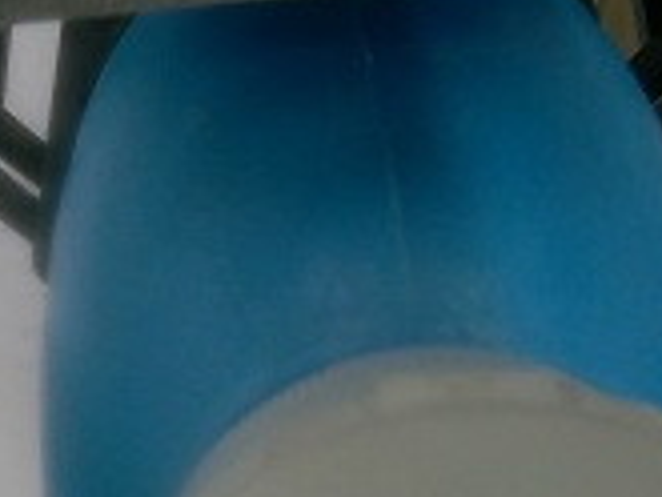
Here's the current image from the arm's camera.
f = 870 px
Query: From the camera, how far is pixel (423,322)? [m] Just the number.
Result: 0.071
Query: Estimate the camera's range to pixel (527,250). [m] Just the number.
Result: 0.075
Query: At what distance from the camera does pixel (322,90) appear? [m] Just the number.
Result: 0.077
